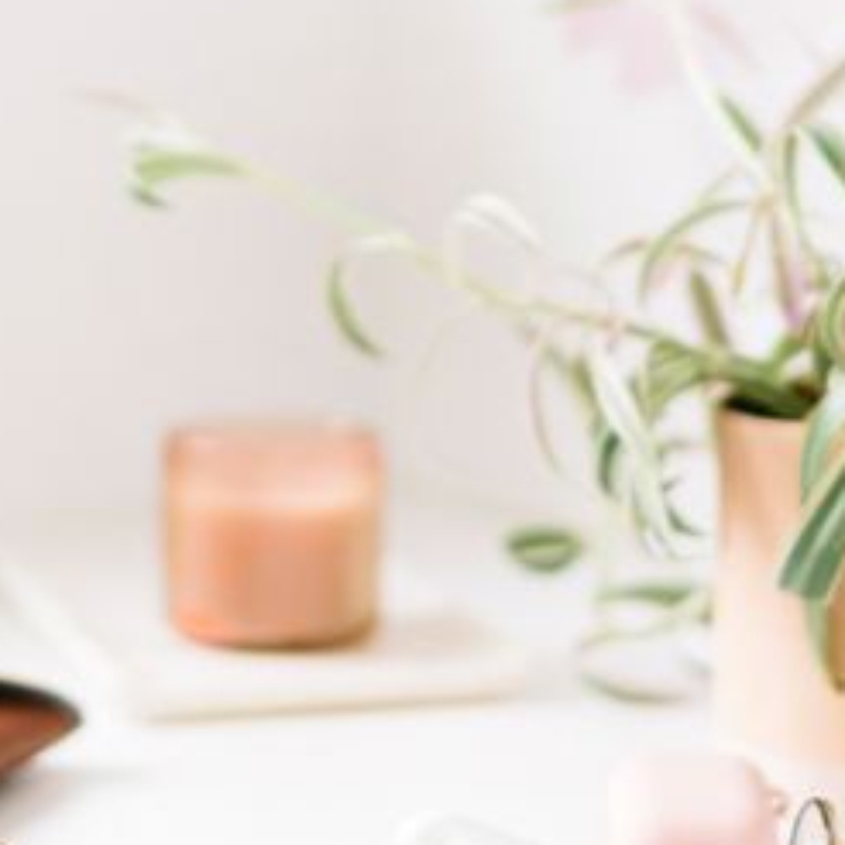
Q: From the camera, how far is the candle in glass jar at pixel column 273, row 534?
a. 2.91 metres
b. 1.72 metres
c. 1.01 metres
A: b
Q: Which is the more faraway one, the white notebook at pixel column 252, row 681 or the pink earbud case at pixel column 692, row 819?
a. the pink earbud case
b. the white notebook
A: b
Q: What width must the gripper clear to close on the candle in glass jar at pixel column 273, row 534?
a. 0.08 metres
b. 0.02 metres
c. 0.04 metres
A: a
